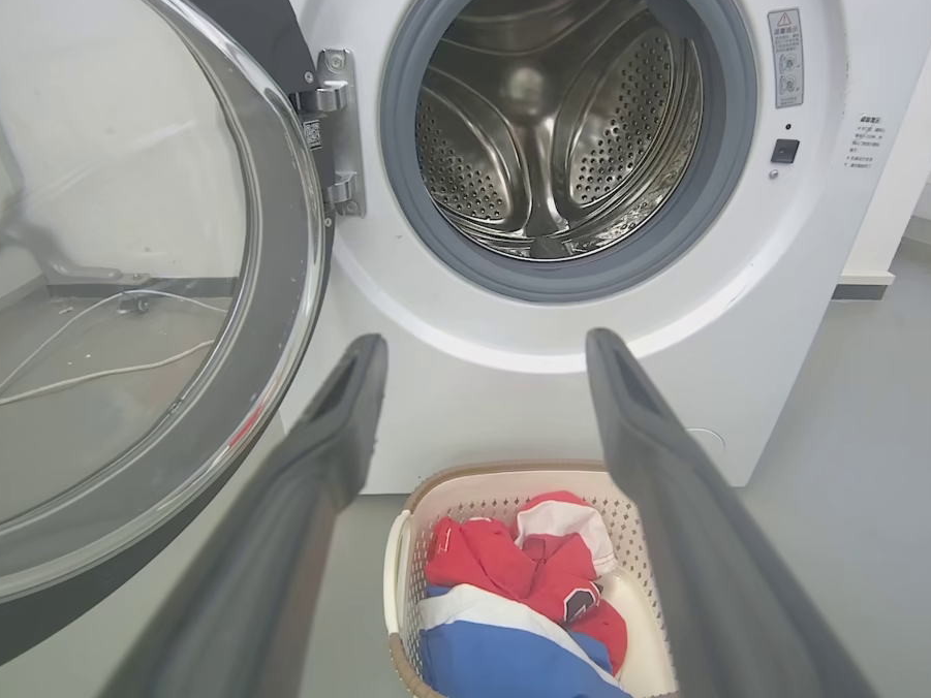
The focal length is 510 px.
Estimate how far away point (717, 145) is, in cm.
47.5
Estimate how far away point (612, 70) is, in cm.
76.6
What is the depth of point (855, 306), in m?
1.23
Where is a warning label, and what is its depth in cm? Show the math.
Pixel: (786, 28)
Edge pixels: (783, 9), (792, 106)
Apparent size = sqrt((792 - 783)^2 + (106 - 9)^2) = 97 px
Physical size ≈ 8.1 cm
Distance from the camera = focal length * physical size / apparent size = 510 * 8.1 / 97 = 42.6 cm
